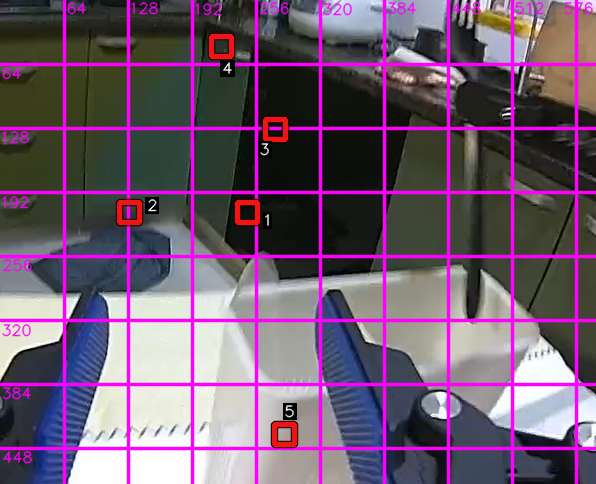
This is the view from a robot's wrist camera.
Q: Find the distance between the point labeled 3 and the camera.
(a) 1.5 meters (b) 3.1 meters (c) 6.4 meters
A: a
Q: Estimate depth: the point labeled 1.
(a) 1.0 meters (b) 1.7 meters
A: b
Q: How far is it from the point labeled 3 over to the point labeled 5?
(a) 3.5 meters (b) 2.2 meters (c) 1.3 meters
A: c
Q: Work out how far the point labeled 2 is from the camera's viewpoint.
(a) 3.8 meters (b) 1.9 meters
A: b
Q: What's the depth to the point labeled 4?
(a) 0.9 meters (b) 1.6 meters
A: b
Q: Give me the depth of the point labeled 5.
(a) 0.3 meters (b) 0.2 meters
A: b
